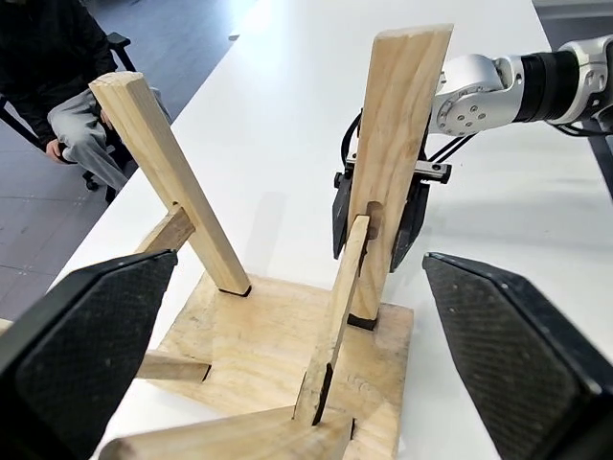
The distance between the lens and the point at x=253, y=342 is 30.2cm.
The point at x=410, y=149 lies at roughly 16.1cm from the camera.
Looking through the camera, the point at x=233, y=114 is about 56.2cm away.
For the point at x=203, y=308 versus the point at x=117, y=344, closer to the camera is the point at x=117, y=344.
Looking at the point at x=131, y=377 and the point at x=130, y=216, the camera sits closer to the point at x=131, y=377.
